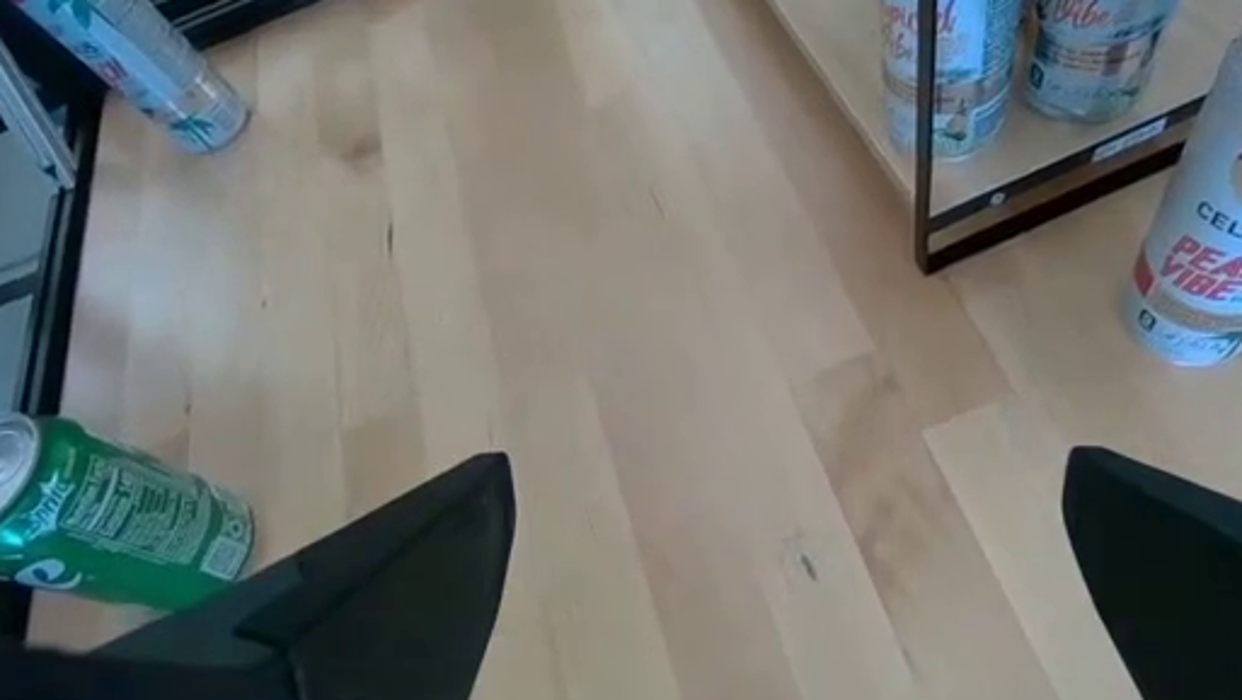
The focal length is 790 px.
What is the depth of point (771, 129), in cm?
46.8
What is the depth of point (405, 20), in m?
0.602
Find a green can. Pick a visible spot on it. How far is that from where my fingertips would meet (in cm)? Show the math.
Where the fingertips would meet: pixel (789, 492), depth ≈ 10.9 cm
Green can: pixel (71, 517), depth ≈ 31.4 cm
Ahead = object depth - fingertip depth = 31.4 - 10.9 = 20.5 cm
Right of the fingertips ≈ -26.8 cm
Down from the fingertips ≈ 4.5 cm
Distance = sqrt(ahead^2 + right^2 + down^2) = sqrt(20.5^2 + (-26.8)^2 + 4.5^2) = 34.0 cm
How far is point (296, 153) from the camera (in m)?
0.555
